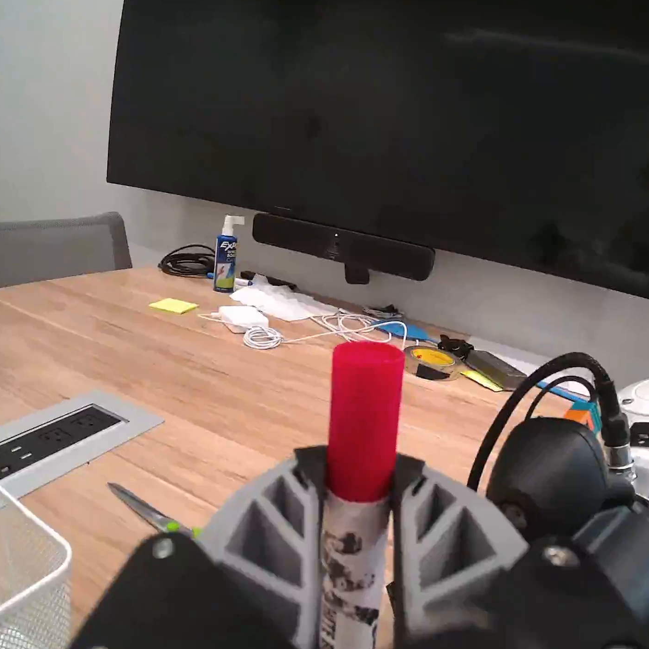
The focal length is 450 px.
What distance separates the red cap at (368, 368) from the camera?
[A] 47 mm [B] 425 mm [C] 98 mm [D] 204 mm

C

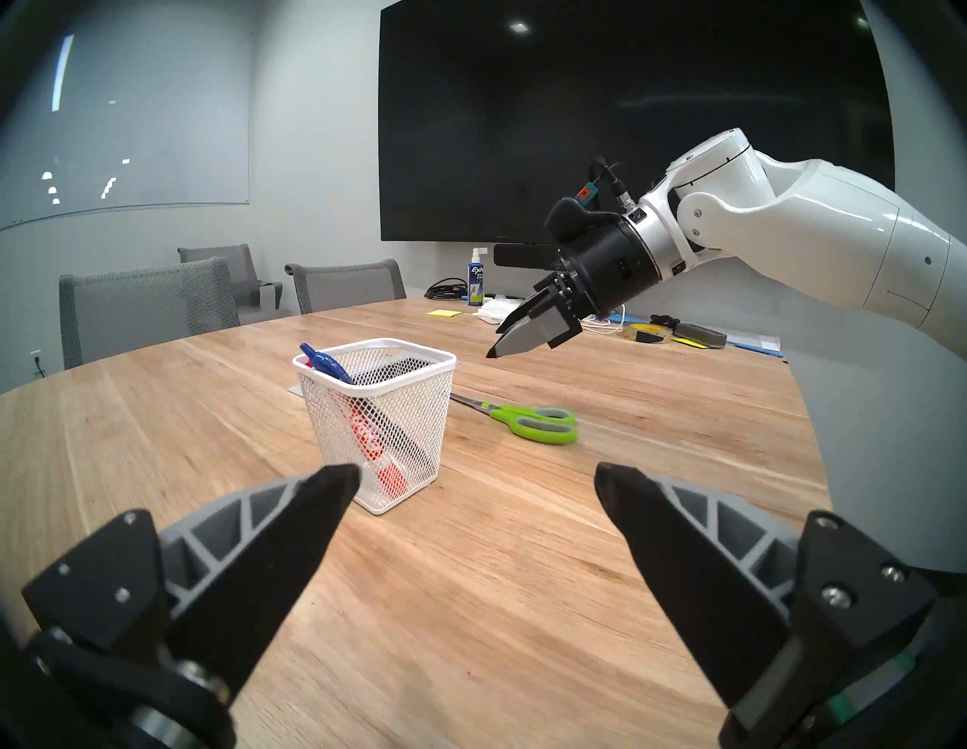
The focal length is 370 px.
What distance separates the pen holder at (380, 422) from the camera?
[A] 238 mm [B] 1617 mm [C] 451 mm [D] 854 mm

A

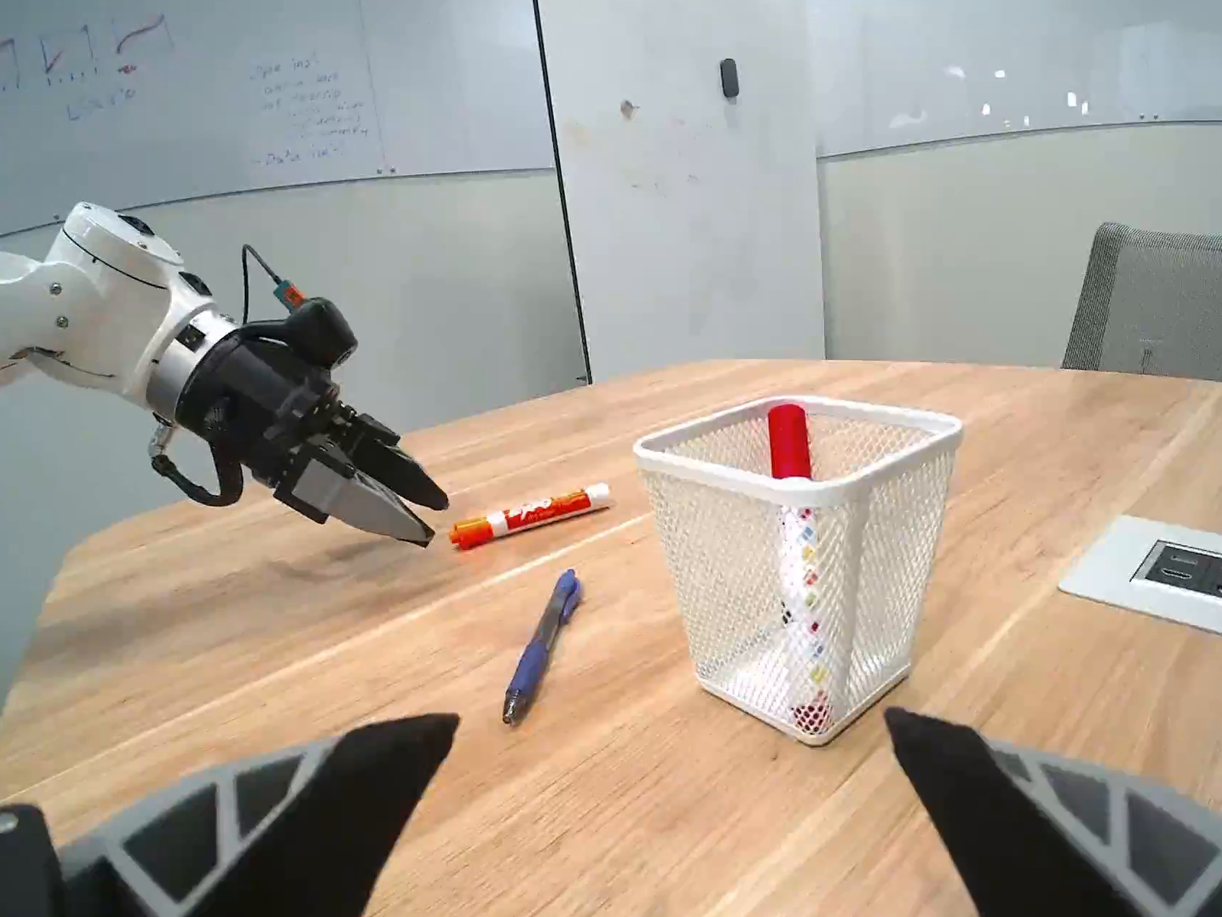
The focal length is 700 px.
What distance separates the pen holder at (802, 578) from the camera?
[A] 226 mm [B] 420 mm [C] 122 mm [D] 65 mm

A

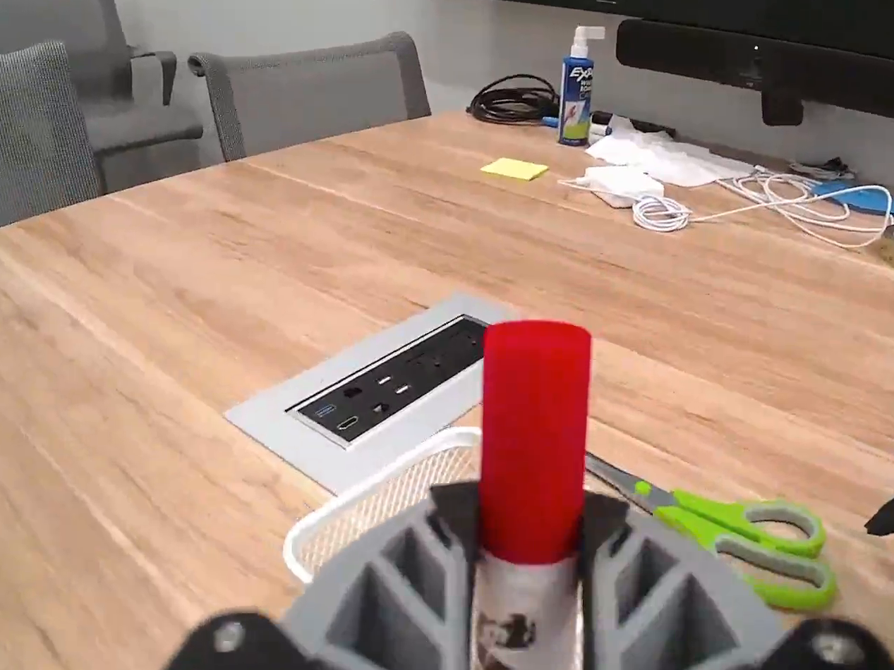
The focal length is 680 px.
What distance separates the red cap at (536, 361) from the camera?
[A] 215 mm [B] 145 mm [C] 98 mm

C

